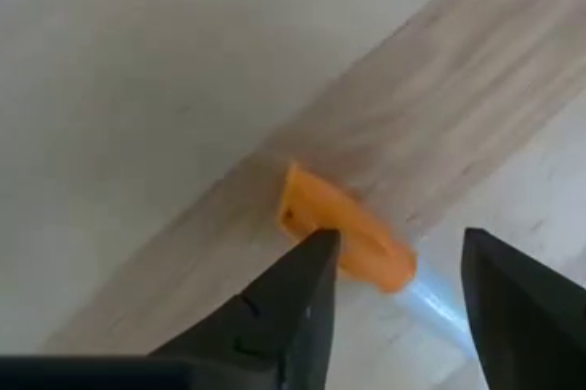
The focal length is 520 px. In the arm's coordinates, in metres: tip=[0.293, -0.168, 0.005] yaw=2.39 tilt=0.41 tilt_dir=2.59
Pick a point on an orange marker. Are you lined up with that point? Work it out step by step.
Orange marker: pixel (380, 262)
Going straight down, the gripper lands at: (382, 239)
Offset right in the picture ≈ 0.000 m
Offset up in the picture ≈ -0.006 m
Picture right, in the arm's axes = (cos(yaw), sin(yaw)) = (cos(2.39), sin(2.39)) = (-0.731, 0.683)
Picture up, in the arm's axes = (-sin(yaw), cos(yaw)) = (-0.683, -0.731)
Move = offset right × picture right + offset up × picture up = 0.000 × (-0.731, 0.683) + (-0.006) × (-0.683, -0.731) = (0.004, 0.004) m
Goal = tip + move = (0.293, -0.168) + (0.004, 0.004) = (0.297, -0.164) m
Length of the move = √(0.004² + 0.004²) = 0.006 m
Lined up (within 0.02 m)? 0.006 < 0.02, so yes
